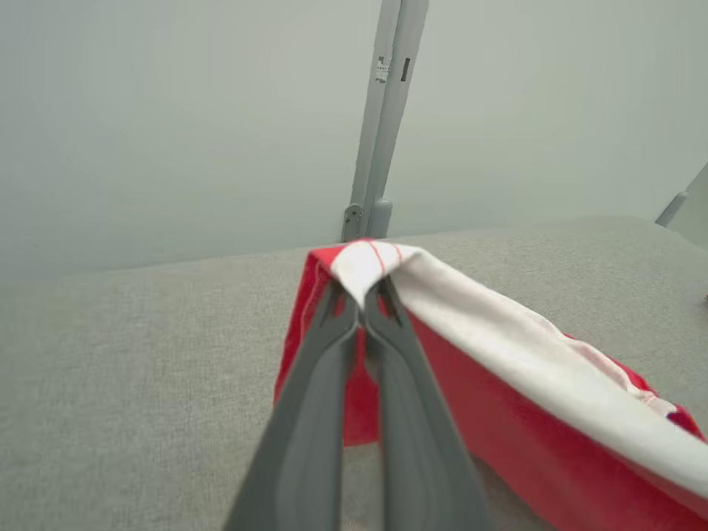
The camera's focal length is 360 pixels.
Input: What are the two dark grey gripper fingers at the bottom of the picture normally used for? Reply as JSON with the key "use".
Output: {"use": "grasping and holding objects"}
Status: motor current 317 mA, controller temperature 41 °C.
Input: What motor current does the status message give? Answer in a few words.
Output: 317 mA
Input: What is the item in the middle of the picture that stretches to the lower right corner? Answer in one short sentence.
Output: It is a piece of red and white cloth.
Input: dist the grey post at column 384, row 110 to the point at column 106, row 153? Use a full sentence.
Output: As the crow flies, the grey post at column 384, row 110 to the point at column 106, row 153 is 0.431 m.
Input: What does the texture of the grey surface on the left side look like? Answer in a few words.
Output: Fine and speckled
